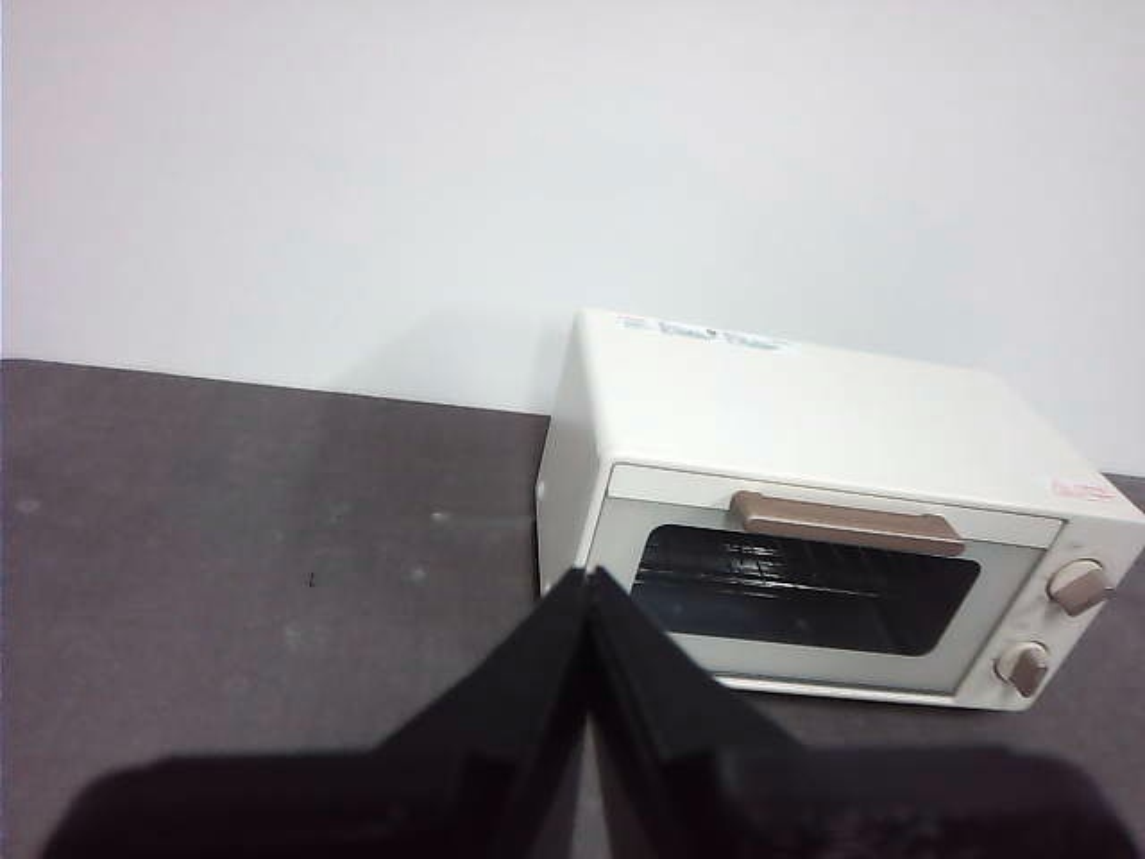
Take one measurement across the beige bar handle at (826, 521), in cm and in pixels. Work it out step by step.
Real span ≈ 13.7 cm
Edge pixels: (732, 510), (961, 538)
Span in the image = √((961 − 732)² + (538 − 510)²) = 231 px
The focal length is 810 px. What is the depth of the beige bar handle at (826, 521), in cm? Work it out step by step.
Depth = focal length × real span / span in the image = 810 × 13.7 / 231 = 48.0 cm
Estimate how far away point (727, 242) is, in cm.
77.6
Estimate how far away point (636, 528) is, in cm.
47.3
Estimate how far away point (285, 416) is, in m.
0.756
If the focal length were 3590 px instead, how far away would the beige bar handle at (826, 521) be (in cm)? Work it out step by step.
Depth = focal length × real span / span in the image = 3590 × 13.7 / 231 = 212.9 cm
